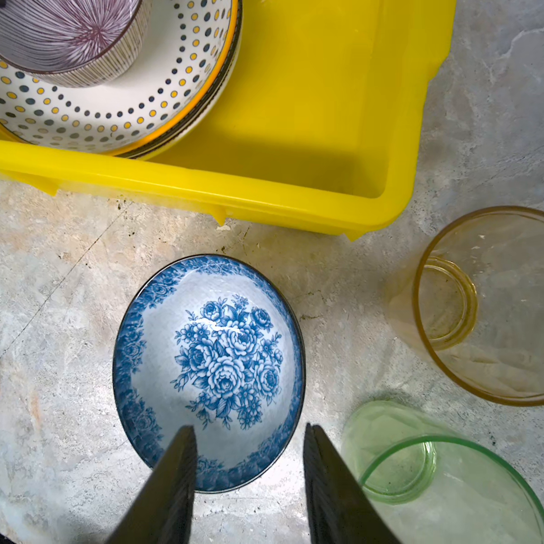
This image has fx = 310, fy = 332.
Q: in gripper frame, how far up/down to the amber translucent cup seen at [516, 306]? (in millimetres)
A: For the arm to point straight at the amber translucent cup seen at [516, 306], its up/down shift in the end effector's frame is 31 mm down.
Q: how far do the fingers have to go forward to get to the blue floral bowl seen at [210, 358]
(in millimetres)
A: Only counting the approach direction, the blue floral bowl seen at [210, 358] is forward of the fingertip plane by 103 mm.
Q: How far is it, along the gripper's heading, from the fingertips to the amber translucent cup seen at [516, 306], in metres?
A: Along where the gripper points, the separation between its tips and the amber translucent cup seen at [516, 306] is 0.116 m.
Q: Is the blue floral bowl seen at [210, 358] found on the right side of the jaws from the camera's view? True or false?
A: False.
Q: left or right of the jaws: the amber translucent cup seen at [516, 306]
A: In the photo, the amber translucent cup seen at [516, 306] is found to the right of the gripper.
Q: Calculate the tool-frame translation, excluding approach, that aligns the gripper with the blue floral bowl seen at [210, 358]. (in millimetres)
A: To line the gripper up with the blue floral bowl seen at [210, 358] in its own frame, it should move 24 mm left and 62 mm down.
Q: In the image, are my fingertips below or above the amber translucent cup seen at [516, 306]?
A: The fingertips appear below the amber translucent cup seen at [516, 306] in the image.
